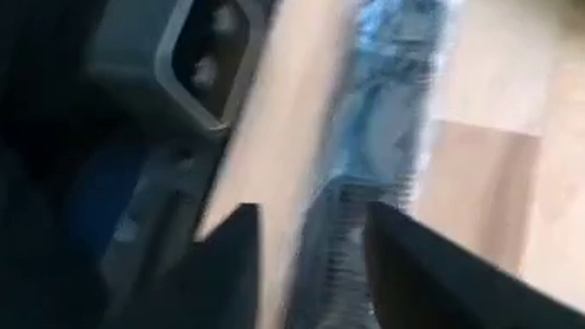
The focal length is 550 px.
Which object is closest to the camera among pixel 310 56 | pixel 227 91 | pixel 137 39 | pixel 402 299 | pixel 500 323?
pixel 500 323

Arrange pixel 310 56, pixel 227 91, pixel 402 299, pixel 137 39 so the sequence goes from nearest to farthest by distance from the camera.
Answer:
pixel 402 299 < pixel 137 39 < pixel 227 91 < pixel 310 56

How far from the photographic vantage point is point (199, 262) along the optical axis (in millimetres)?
78

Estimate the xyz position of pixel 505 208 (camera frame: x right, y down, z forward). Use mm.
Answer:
(63, 13, 166)

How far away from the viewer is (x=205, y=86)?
6.52 inches

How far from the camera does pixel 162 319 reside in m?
0.06

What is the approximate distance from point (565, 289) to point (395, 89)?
0.08 meters

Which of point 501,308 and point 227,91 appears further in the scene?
point 227,91

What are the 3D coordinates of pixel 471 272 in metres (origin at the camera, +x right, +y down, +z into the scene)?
(0.024, 0.015, 0.076)

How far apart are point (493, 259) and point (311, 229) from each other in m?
0.05

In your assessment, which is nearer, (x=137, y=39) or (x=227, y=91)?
(x=137, y=39)

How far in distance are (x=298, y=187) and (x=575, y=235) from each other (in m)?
0.08

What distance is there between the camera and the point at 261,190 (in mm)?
184

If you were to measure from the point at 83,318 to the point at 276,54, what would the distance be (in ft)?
0.38

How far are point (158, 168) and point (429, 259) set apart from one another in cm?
13.1

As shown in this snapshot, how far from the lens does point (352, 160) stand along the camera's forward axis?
0.18m

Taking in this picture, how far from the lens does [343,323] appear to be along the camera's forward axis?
0.16 meters

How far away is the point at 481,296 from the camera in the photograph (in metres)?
0.07

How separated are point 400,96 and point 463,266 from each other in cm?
11.3

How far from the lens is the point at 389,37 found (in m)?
0.19

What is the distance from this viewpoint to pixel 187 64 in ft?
0.51

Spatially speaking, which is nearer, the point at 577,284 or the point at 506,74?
the point at 577,284

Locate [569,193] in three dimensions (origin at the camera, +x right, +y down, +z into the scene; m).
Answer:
(0.080, 0.008, 0.163)
